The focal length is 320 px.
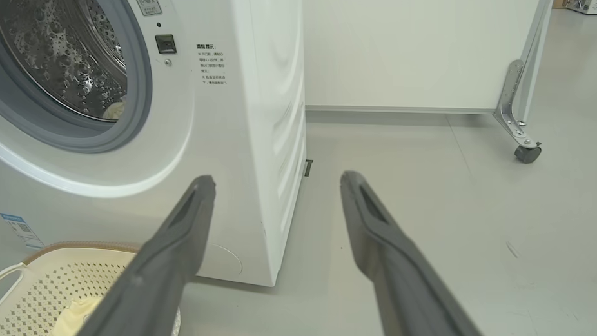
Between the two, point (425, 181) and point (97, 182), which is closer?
point (97, 182)

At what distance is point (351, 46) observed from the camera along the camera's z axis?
96.5 cm

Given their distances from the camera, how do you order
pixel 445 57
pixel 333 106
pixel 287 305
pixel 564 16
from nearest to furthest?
pixel 287 305 < pixel 445 57 < pixel 333 106 < pixel 564 16

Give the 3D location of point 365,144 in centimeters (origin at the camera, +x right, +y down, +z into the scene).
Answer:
(21.2, -7.5, 103.7)

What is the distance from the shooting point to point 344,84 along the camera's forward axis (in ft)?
3.421

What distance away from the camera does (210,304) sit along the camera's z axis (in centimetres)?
61.7

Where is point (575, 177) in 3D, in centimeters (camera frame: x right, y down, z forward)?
(72.7, 2.3, 87.1)

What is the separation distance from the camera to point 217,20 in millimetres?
314

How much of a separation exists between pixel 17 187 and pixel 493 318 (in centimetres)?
88.5

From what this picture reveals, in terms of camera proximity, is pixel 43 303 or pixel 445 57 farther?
pixel 445 57

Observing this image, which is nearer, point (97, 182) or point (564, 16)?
point (97, 182)

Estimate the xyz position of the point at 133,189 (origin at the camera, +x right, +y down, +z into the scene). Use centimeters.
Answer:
(-27.0, 3.7, 51.4)

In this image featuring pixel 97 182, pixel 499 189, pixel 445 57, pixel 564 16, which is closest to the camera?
pixel 97 182

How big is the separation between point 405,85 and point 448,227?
18.86 inches

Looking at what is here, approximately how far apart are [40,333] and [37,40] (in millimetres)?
537

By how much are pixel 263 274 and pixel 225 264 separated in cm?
7.0

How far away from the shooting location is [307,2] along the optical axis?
0.901 m

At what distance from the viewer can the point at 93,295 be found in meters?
0.620

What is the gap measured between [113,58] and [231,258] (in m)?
0.487

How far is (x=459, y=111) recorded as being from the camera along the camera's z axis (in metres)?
1.065

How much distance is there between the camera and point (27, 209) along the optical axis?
0.600m

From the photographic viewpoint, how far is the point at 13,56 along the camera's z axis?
0.488 m

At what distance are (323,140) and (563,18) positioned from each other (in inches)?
90.74
